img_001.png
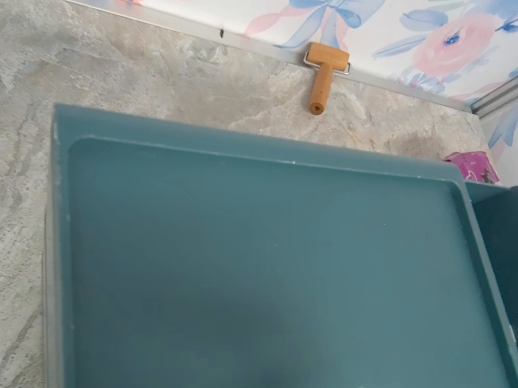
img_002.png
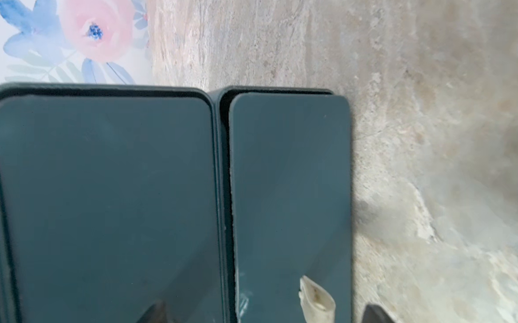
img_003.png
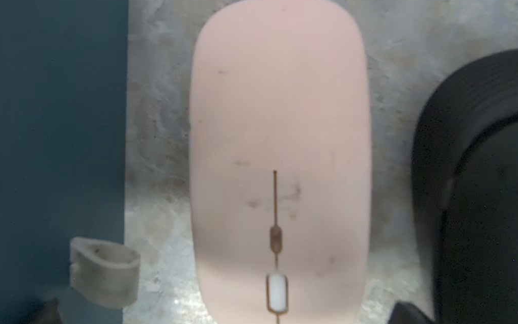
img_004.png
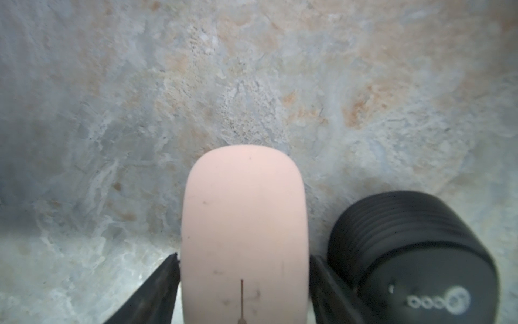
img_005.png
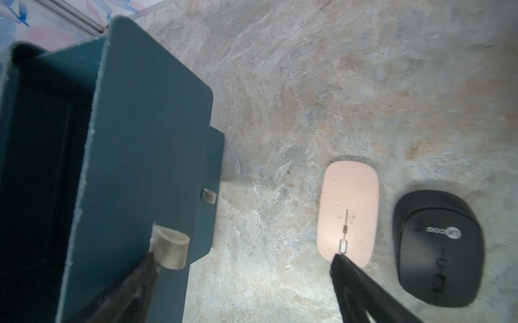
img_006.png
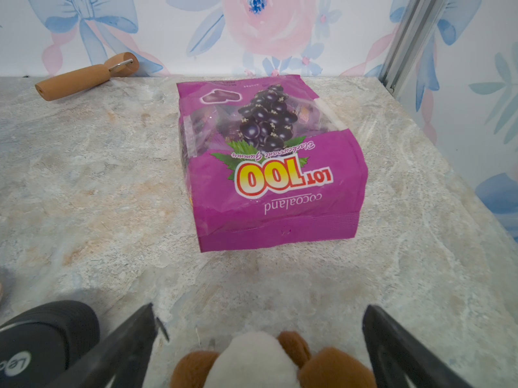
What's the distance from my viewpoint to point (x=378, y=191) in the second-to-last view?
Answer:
It's about 0.195 m away.
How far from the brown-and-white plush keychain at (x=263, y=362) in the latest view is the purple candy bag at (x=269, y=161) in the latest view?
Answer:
Best guess: 0.115 m.
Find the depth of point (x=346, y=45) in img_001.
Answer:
I'd say 0.596 m.
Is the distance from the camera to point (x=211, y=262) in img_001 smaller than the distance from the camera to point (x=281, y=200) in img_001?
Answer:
Yes
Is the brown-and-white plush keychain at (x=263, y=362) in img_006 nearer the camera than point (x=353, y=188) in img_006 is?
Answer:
Yes
